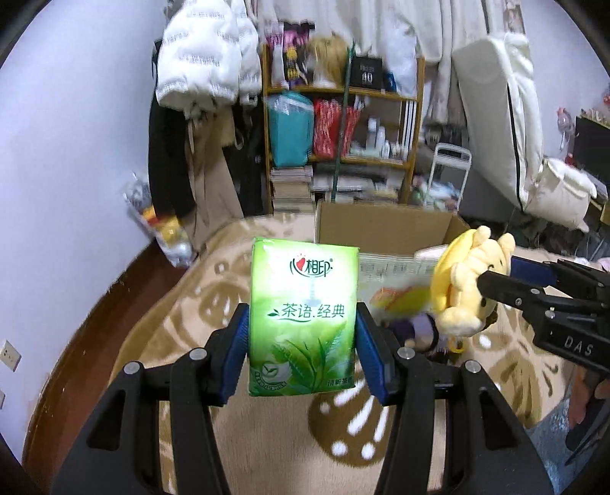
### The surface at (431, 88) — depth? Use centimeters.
91.7 centimeters

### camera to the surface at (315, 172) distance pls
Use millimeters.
1074 millimeters

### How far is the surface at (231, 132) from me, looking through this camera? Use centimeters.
91.7 centimeters

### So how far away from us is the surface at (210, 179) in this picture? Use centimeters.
94.9 centimeters

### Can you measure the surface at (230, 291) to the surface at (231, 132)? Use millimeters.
826 millimeters

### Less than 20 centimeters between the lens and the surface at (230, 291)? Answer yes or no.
no

